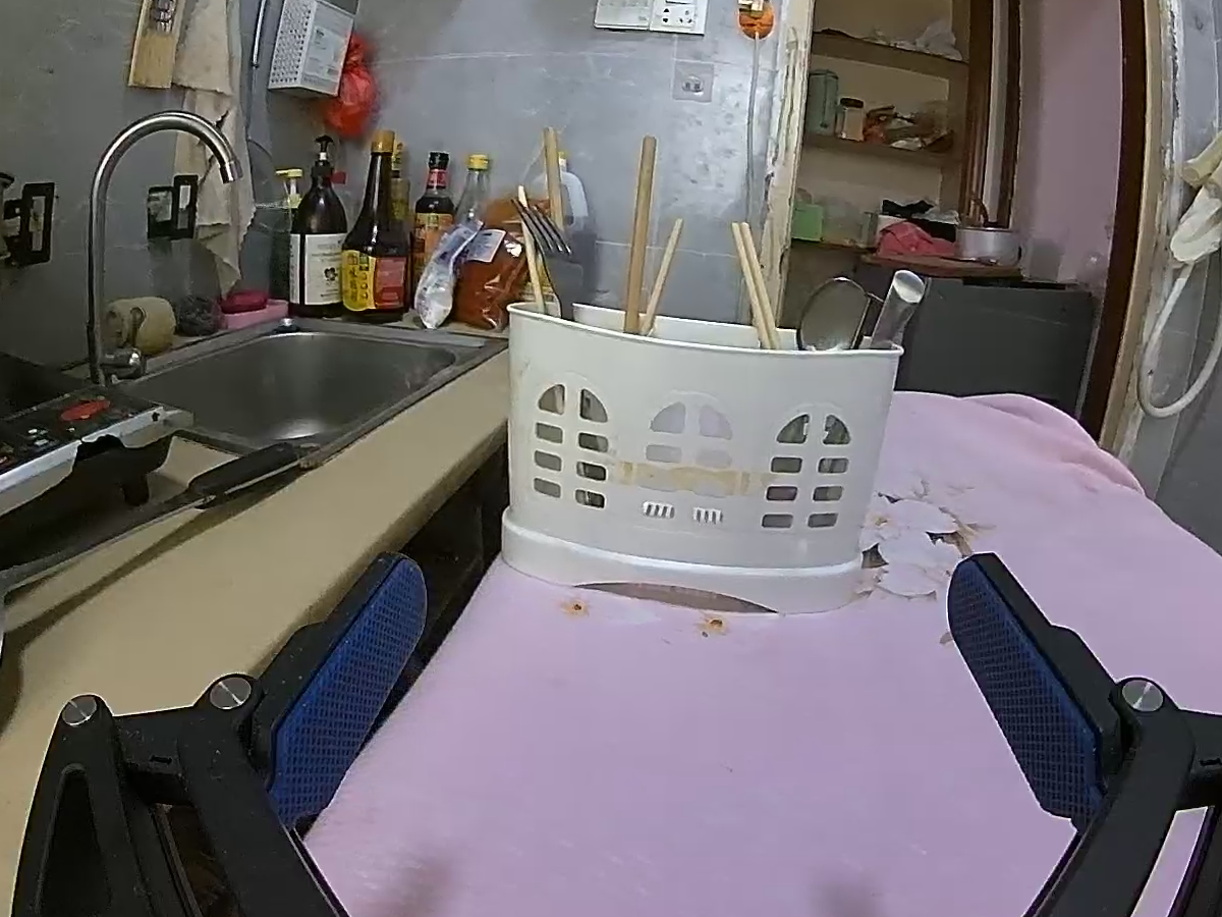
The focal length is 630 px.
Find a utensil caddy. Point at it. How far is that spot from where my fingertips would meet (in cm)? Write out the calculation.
Where the fingertips would meet: pixel (679, 541), depth ≈ 13.1 cm
Utensil caddy: pixel (679, 456), depth ≈ 26.9 cm
Forward = object depth - fingertip depth = 26.9 - 13.1 = 13.8 cm
Right of the fingertips ≈ 0.0 cm
Down from the fingertips ≈ -0.1 cm
Distance = sqrt(forward^2 + right^2 + down^2) = sqrt(13.8^2 + 0.0^2 + (-0.1)^2) = 13.8 cm
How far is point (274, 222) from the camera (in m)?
0.753
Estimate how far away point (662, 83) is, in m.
0.879
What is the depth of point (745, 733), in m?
0.203
